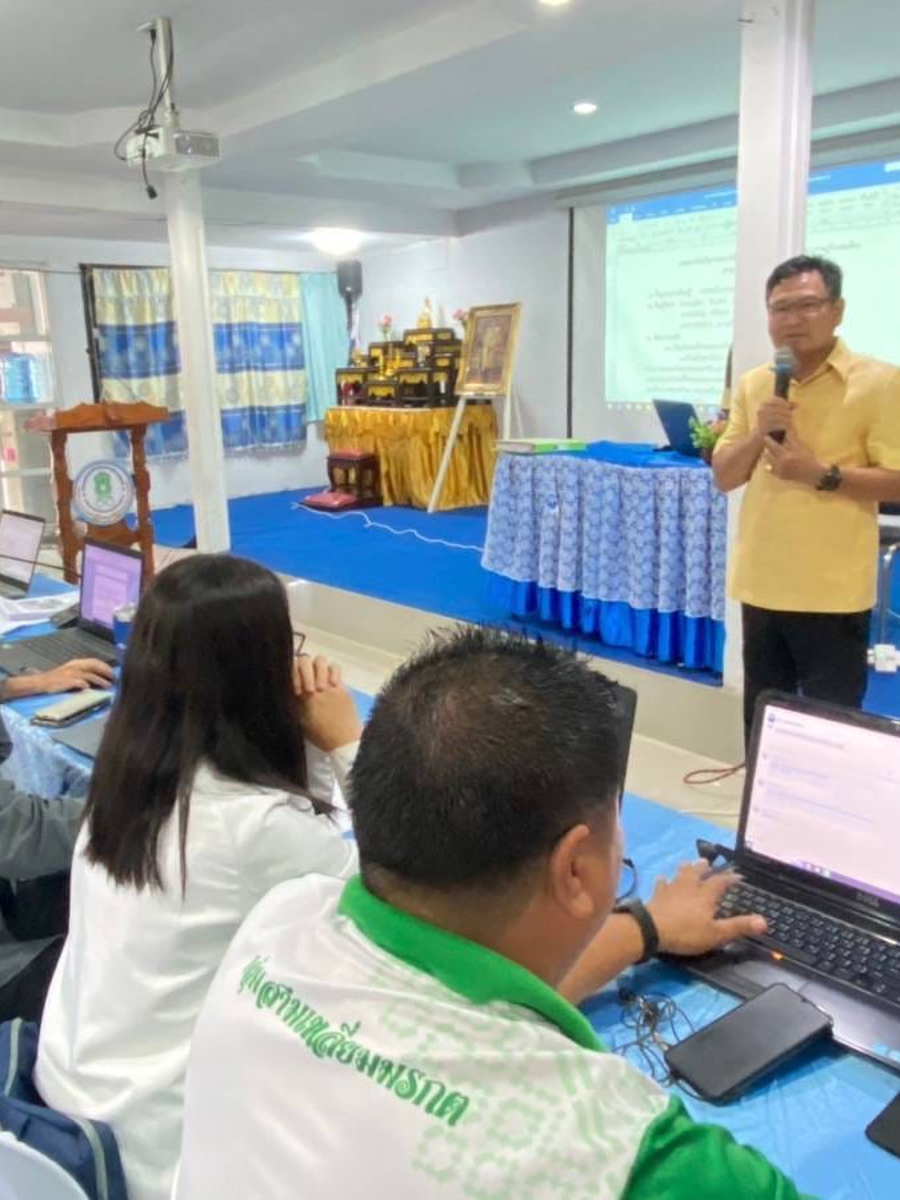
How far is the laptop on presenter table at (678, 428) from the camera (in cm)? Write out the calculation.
Edges: (677, 401), (677, 453)
Physical size ≈ 21.6 cm
Size in the image = 453 - 401 = 52 px
Focal length ≈ 1020 px
Distance = focal length * physical size / size in the image = 1020 * 21.6 / 52 = 423.7 cm
